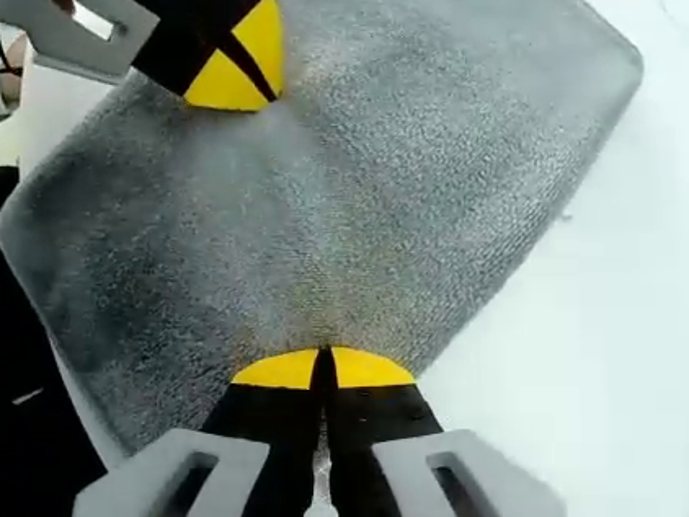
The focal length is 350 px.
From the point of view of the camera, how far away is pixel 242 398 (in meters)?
0.08

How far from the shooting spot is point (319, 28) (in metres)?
0.13

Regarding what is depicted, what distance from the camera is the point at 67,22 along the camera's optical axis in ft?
0.17

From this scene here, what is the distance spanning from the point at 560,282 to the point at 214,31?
173 millimetres

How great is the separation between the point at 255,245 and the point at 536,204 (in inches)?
4.62

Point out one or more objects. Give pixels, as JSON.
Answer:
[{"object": "table", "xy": [653, 287]}]

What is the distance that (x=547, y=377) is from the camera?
133 millimetres

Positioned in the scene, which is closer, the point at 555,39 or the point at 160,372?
the point at 160,372

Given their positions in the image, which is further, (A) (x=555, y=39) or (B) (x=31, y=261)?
(A) (x=555, y=39)

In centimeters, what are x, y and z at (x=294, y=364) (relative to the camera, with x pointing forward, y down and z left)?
(10.1, 3.3, 1.4)

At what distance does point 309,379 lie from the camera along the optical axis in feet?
0.31

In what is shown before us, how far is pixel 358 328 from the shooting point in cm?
12.6

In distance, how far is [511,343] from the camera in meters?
0.13

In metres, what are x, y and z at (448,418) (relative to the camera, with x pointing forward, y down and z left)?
(0.131, 0.069, -0.044)

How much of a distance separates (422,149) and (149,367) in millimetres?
142

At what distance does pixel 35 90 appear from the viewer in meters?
0.14

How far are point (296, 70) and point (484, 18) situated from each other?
0.363 feet
